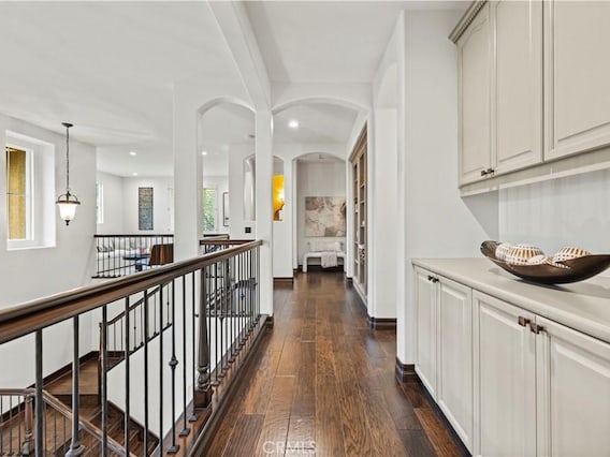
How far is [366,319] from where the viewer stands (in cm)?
410

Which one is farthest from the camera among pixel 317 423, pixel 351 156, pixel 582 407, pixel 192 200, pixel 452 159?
pixel 351 156

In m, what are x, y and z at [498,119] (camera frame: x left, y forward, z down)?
(-1.06, 1.85, -0.59)

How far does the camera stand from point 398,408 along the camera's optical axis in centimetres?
210

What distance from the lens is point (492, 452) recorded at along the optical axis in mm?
1327

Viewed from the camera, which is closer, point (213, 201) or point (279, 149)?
point (279, 149)

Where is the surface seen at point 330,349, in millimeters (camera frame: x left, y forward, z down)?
(-232, 3144, 1094)

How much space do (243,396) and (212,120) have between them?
452 cm

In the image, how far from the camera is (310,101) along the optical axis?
408cm

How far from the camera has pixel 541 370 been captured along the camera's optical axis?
1.05 metres

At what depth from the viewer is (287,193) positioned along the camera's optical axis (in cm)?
701

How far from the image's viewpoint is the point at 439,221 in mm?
2440

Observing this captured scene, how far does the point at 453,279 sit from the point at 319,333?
217 centimetres

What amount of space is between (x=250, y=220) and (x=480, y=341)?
611cm

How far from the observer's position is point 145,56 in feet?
11.4

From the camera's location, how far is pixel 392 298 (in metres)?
3.74

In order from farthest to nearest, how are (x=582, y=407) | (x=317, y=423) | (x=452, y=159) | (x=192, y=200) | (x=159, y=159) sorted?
1. (x=159, y=159)
2. (x=192, y=200)
3. (x=452, y=159)
4. (x=317, y=423)
5. (x=582, y=407)

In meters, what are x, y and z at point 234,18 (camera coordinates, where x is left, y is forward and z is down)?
(0.47, 2.36, -1.41)

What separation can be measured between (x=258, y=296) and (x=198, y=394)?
1.92 metres

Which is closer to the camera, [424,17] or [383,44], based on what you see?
[424,17]

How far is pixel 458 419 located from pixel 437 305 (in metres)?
0.58

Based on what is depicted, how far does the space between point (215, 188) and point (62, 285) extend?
652cm
